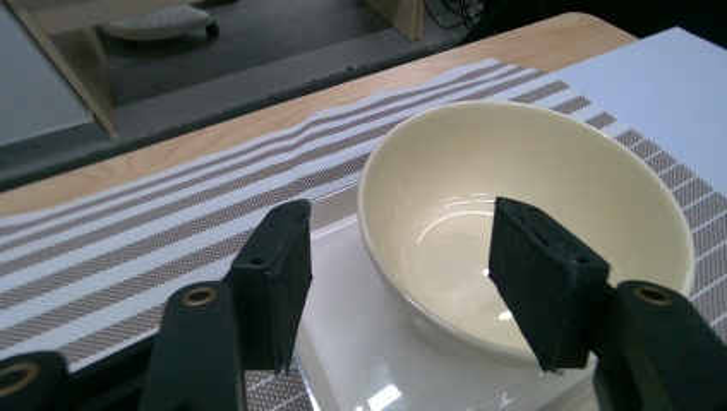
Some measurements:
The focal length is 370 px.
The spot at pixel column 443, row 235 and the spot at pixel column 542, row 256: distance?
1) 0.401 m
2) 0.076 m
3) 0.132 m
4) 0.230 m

3

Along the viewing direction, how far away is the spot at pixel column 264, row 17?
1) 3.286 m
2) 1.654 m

2

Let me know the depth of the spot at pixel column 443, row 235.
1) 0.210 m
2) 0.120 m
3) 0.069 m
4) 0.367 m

1

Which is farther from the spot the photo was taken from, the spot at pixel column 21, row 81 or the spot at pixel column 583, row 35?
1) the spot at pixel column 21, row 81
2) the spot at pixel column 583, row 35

1

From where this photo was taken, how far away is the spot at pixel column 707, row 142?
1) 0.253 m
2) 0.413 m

1

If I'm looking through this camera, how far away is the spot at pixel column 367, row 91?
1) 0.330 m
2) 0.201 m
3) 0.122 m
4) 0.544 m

1

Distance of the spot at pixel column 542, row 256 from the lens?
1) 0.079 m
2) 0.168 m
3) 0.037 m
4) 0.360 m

1

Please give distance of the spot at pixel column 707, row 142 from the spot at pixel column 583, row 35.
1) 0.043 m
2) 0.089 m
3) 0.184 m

3

